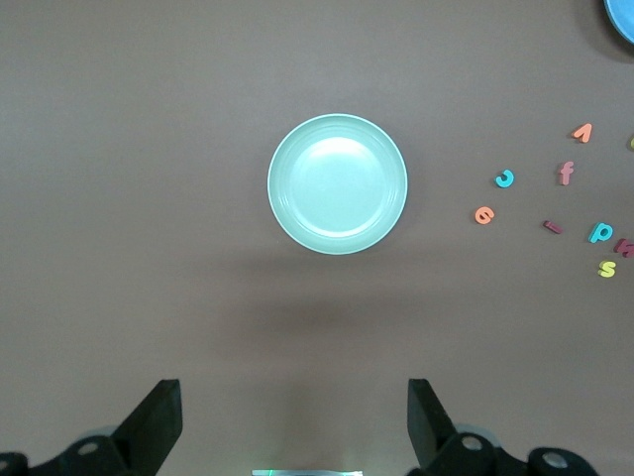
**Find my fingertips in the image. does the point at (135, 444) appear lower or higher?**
The point at (135, 444) is lower in the image.

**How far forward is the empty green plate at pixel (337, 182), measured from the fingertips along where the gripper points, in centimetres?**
It's 40.8 centimetres.

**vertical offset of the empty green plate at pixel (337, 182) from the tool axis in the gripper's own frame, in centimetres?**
Move 11.3 centimetres up.

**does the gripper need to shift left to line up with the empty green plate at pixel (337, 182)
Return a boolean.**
false

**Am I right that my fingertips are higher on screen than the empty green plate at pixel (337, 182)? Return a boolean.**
False.

